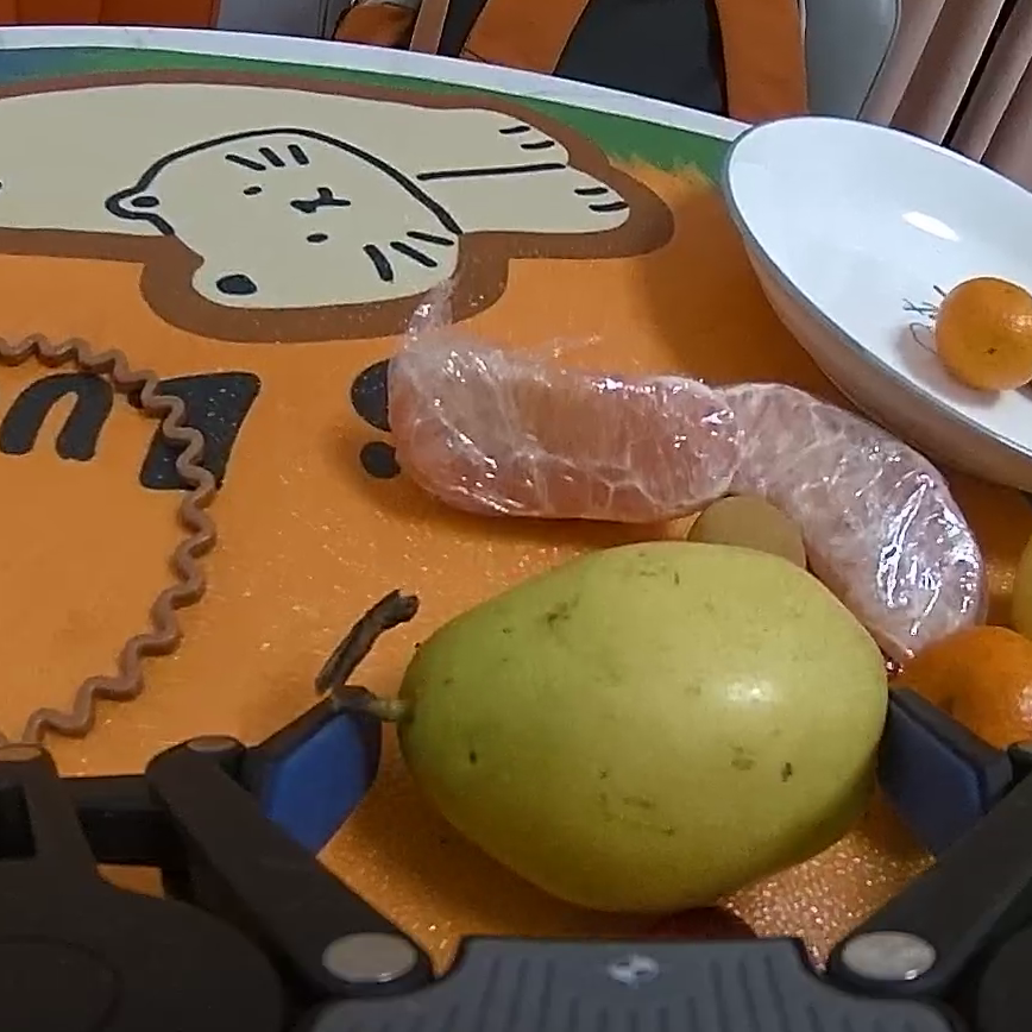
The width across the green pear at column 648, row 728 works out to 7.0 centimetres.
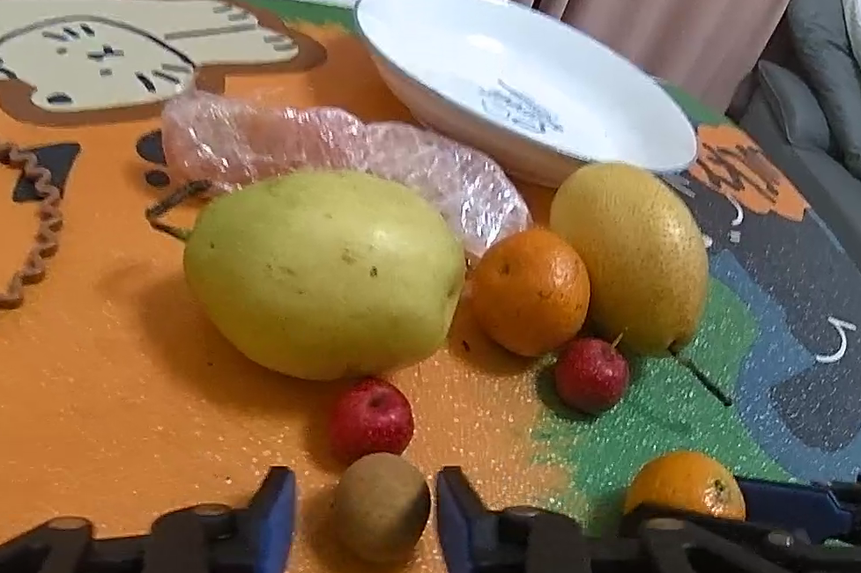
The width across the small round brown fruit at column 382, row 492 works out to 2.4 centimetres.
